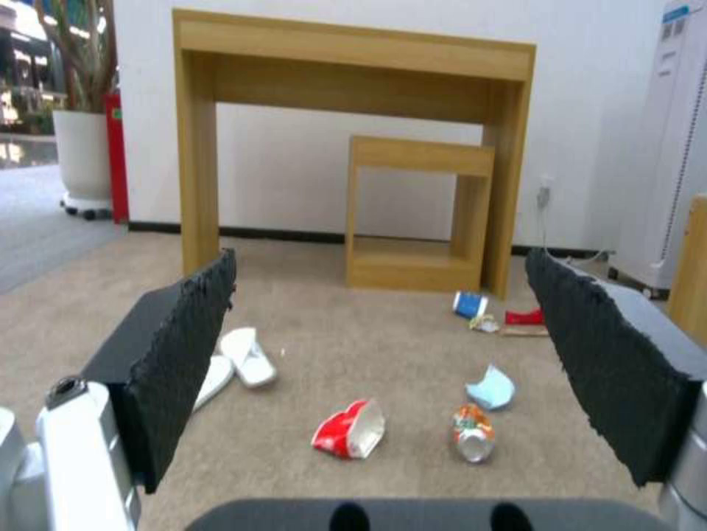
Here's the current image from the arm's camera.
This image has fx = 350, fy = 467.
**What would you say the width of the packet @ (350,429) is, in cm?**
13.3

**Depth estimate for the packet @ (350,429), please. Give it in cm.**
68.2

